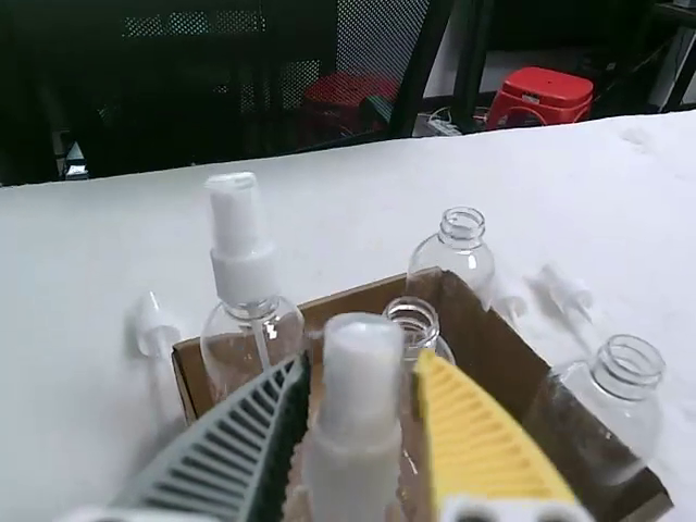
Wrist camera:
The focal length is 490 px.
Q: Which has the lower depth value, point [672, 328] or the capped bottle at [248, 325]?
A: That would be the capped bottle at [248, 325].
